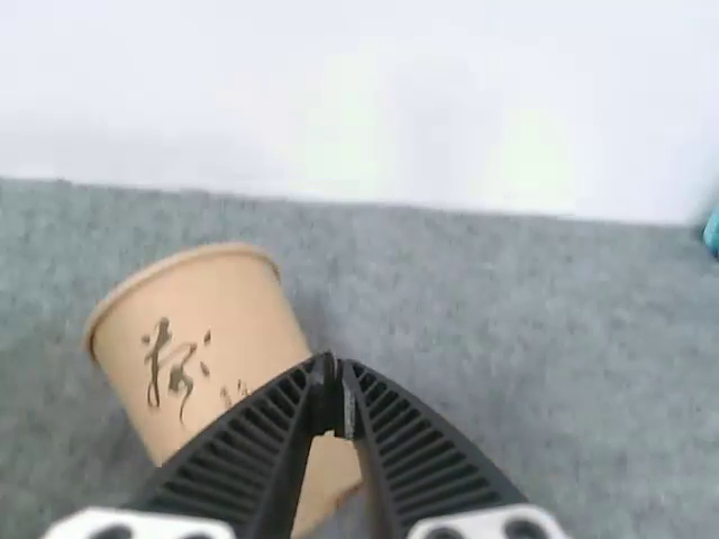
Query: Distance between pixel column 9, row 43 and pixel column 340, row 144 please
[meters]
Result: Roughly 0.177 m.
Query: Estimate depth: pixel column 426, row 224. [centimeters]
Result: Roughly 31.5 cm.
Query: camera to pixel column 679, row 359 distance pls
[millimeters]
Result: Roughly 270 mm.
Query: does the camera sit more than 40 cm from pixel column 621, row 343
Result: No.
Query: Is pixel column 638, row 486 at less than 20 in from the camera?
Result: Yes.
